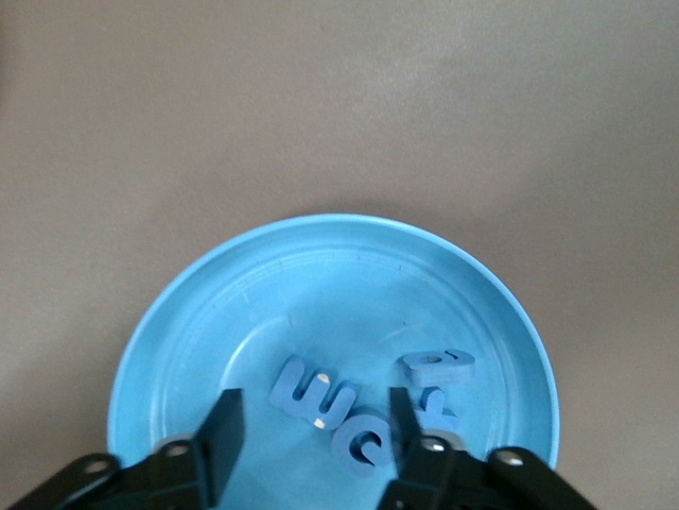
Give me the range from the camera to the point at (108, 271).
[1] 19.6 cm [2] 10.0 cm [3] 5.1 cm
[1]

The point at (559, 282) is how far from the camera?
[1] 32.9 cm [2] 52.8 cm [3] 20.5 cm
[3]

How far from the point at (207, 108) is the point at (545, 38)?
[1] 33.9 cm [2] 7.9 cm [3] 16.4 cm [4] 3.8 cm
[3]

Range to the point at (420, 58)?
[1] 5.6 cm [2] 35.7 cm [3] 10.4 cm [4] 19.2 cm
[4]

